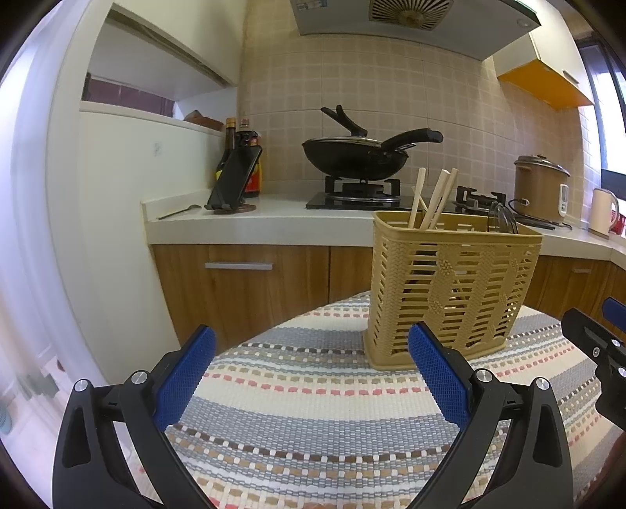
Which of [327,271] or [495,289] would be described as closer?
[495,289]

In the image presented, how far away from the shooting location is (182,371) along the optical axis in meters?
0.07

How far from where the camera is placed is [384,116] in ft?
2.71

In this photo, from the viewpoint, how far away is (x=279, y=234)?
0.41 metres

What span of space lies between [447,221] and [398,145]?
0.30m

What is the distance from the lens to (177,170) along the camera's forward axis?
1.751 feet

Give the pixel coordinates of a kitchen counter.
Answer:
(254, 223)

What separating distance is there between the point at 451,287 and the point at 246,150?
0.48 m

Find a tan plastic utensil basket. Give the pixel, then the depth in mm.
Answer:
(450, 290), 181 mm

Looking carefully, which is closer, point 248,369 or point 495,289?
point 495,289

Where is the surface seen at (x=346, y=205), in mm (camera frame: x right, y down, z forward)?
(71, -112, 487)

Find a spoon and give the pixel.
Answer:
(180, 212)

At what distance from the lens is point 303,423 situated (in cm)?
16.7

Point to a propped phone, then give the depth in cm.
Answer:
[235,176], 45.5 cm

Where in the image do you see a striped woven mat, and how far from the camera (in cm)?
(313, 396), 19.4 cm

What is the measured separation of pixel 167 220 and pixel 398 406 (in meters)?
0.50

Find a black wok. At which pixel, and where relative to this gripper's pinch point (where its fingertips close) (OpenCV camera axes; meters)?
[356, 157], offset (0.110, -0.288, 0.418)

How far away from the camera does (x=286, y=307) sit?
1.570ft

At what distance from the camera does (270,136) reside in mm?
897

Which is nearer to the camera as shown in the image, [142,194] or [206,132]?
[142,194]

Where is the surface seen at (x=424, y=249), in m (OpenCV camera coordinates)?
(0.085, -0.008, 0.169)

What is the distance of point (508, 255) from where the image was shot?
6.54 inches

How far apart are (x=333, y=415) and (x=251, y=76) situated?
3.795 feet
